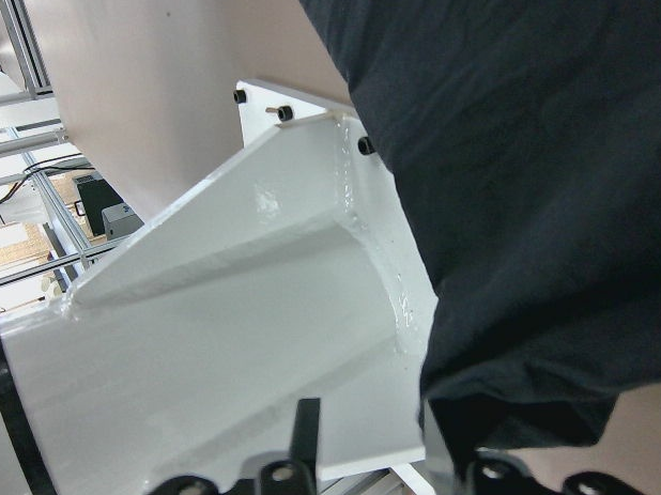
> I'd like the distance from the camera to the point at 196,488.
4.0 inches
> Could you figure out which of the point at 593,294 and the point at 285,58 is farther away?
the point at 285,58
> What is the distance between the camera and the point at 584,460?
9.0 inches
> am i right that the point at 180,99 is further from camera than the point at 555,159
yes
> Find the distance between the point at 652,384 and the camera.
4.9 inches
